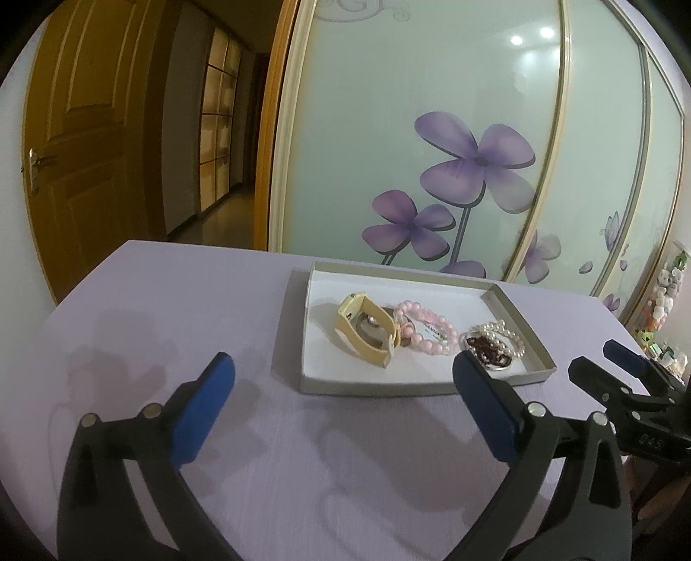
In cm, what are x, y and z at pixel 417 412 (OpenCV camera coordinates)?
(6.4, 11.6, 20.8)

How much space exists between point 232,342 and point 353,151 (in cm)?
56.3

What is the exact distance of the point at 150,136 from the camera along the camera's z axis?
106.6cm

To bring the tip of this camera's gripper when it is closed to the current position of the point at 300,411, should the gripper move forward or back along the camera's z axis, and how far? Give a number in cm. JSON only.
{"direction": "forward", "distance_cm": 6.4}

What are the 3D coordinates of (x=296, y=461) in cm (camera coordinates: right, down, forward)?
(-3.5, 13.0, 15.8)

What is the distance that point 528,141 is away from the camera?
586 millimetres

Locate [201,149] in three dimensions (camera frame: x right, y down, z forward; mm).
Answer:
(-1357, -1257, 2031)

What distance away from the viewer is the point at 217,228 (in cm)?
224.6

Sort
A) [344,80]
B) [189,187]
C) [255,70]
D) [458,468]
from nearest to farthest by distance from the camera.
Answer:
[458,468] → [344,80] → [189,187] → [255,70]

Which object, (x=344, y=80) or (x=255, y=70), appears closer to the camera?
(x=344, y=80)

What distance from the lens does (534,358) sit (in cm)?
26.9

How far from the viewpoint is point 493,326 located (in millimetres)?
320

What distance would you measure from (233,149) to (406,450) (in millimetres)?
3608

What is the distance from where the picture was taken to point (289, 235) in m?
0.743

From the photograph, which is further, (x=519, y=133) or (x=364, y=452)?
(x=519, y=133)

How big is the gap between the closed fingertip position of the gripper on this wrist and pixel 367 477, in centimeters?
11.1

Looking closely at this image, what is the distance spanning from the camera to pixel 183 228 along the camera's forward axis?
2040 millimetres

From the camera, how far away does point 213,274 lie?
33.5 centimetres

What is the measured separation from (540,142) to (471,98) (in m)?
0.286

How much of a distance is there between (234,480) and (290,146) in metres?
0.676

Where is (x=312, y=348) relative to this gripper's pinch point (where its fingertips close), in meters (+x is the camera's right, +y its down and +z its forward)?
(-0.031, 0.031, 0.125)

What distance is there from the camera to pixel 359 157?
63.2 cm

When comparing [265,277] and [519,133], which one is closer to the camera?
[265,277]

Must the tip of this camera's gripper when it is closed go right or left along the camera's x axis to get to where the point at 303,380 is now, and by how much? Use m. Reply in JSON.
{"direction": "left", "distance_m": 0.032}

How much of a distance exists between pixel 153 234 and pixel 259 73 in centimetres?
270.2

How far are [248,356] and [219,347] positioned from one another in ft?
0.104

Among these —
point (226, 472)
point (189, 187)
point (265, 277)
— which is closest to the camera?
point (226, 472)
